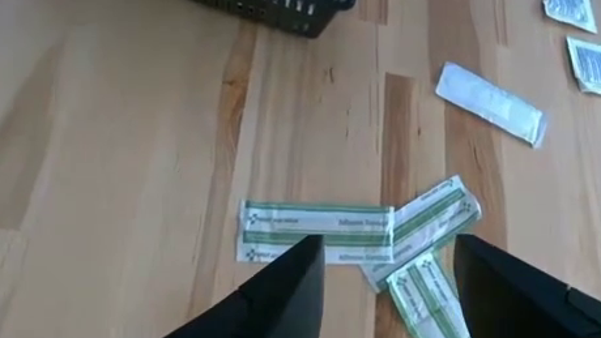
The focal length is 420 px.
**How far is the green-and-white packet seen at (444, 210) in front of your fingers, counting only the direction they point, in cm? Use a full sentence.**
The along-axis distance from the fingertips to the green-and-white packet seen at (444, 210) works out to 14.8 centimetres.

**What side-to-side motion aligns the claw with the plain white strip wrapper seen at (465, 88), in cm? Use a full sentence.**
In the left-right direction, the plain white strip wrapper seen at (465, 88) is displaced from the claw by 6.8 centimetres to the right.

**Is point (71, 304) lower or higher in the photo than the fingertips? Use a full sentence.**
In the photo, point (71, 304) appears lower than the fingertips.

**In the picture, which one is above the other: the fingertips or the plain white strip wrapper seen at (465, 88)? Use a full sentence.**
In the picture, the plain white strip wrapper seen at (465, 88) is above the fingertips.

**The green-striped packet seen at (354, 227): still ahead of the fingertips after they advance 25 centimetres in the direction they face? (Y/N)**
N

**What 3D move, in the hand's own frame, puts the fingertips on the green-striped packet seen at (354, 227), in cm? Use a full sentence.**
Using the gripper's own axes, the move from the fingertips to the green-striped packet seen at (354, 227) is 1.2 centimetres to the left, 5.9 centimetres down and 12.6 centimetres forward.

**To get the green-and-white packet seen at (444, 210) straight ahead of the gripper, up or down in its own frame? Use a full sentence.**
In the gripper's frame, the vertical direction toward the green-and-white packet seen at (444, 210) is down.

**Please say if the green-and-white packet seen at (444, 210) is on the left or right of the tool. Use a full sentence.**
For alignment with the green-and-white packet seen at (444, 210), the direction of travel is right.

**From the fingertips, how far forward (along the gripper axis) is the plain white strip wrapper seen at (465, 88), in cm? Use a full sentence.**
The remaining forward travel before the fingers are even with the plain white strip wrapper seen at (465, 88) is 21.2 centimetres.

